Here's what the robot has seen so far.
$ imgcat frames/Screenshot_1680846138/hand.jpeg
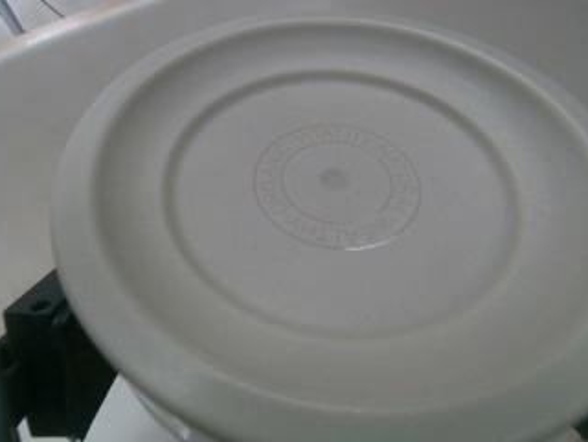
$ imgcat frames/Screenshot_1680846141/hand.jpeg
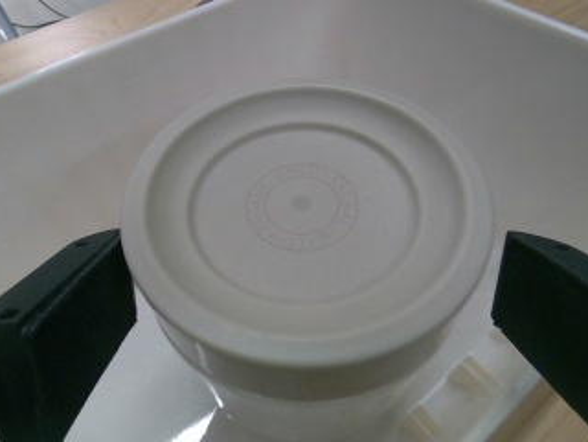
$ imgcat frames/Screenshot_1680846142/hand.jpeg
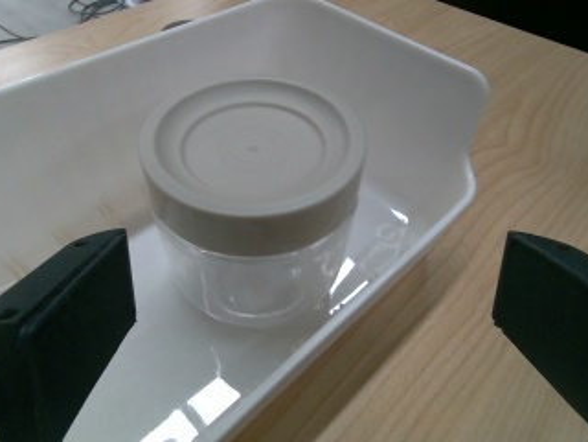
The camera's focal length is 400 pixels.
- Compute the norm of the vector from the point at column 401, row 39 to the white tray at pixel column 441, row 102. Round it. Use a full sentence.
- The point at column 401, row 39 and the white tray at pixel column 441, row 102 are 4 centimetres apart.
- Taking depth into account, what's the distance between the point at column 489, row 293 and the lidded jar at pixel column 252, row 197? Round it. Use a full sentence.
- The distance separating the point at column 489, row 293 and the lidded jar at pixel column 252, row 197 is roughly 15 centimetres.
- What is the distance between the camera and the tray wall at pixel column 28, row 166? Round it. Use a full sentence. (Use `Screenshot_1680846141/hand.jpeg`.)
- The distance from the camera to the tray wall at pixel column 28, row 166 is 12 centimetres.
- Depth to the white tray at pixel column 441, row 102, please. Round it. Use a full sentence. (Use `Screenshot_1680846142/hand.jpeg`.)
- The distance from the camera to the white tray at pixel column 441, row 102 is 19 centimetres.
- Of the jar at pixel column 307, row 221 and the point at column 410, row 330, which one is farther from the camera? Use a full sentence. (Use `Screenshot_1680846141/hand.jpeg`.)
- Depth comparison of the point at column 410, row 330 and the jar at pixel column 307, row 221: the farther is the jar at pixel column 307, row 221.
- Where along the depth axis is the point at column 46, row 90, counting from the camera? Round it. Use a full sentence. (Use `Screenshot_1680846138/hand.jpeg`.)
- The depth of the point at column 46, row 90 is 11 centimetres.
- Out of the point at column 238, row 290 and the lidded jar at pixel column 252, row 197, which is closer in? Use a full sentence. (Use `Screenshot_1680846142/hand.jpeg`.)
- Of the lidded jar at pixel column 252, row 197 and the point at column 238, row 290, the one nearer the lens is the lidded jar at pixel column 252, row 197.
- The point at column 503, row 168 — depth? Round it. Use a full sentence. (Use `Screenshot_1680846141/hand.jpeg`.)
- The point at column 503, row 168 appears at a camera distance of 16 centimetres.
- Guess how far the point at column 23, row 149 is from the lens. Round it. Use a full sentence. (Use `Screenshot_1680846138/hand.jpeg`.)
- The point at column 23, row 149 lies at roughly 11 centimetres from the camera.
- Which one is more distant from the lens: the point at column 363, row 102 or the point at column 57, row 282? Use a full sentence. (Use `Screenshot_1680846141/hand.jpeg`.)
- Of the point at column 363, row 102 and the point at column 57, row 282, the more remote from the camera is the point at column 363, row 102.
